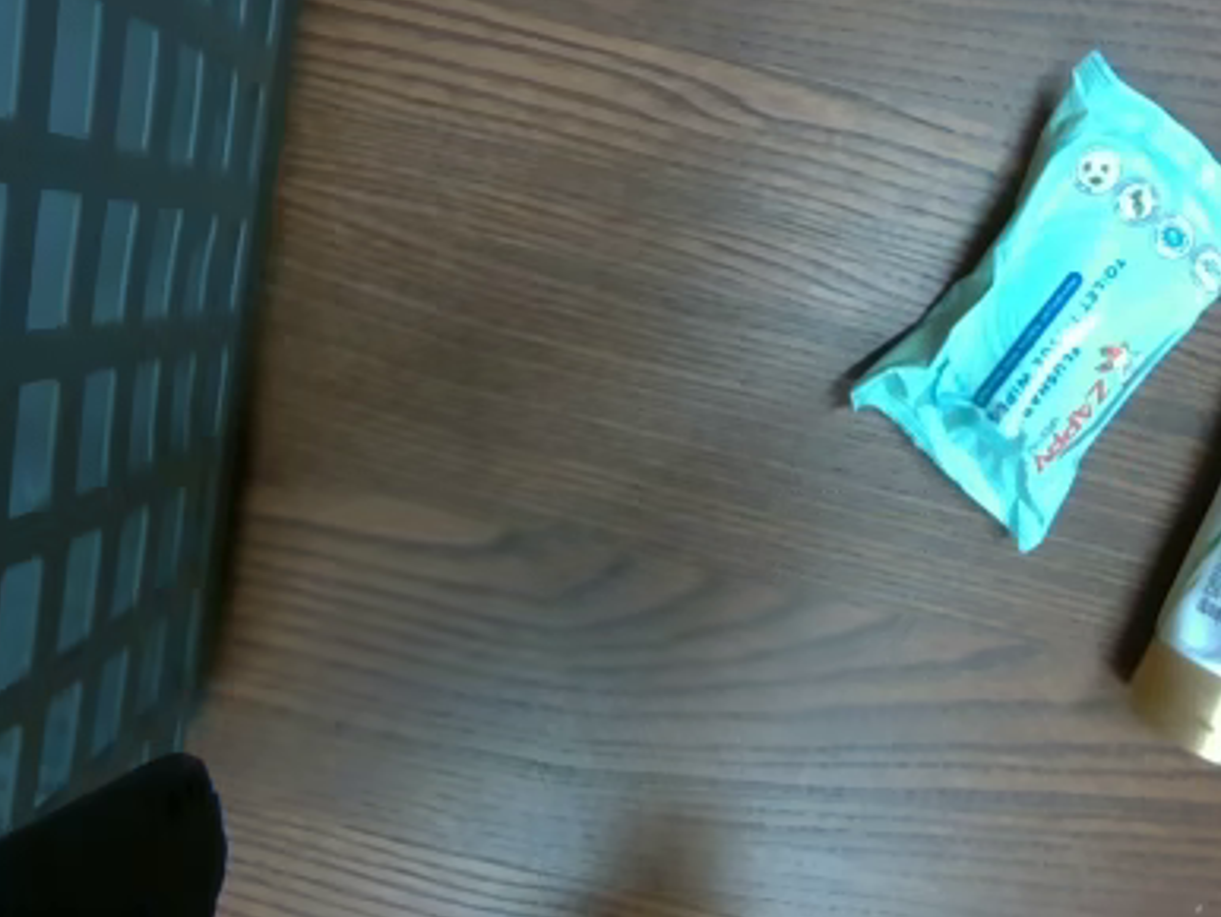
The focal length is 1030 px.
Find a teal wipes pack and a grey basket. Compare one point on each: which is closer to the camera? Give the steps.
Teal wipes pack: at (1137, 232), depth ≈ 30.4 cm
Grey basket: at (14, 36), depth ≈ 17.3 cm
Comparison: 17.3 < 30.4
Closer: grey basket
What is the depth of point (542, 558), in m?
0.351
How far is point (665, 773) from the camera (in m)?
0.363
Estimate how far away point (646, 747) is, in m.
0.361
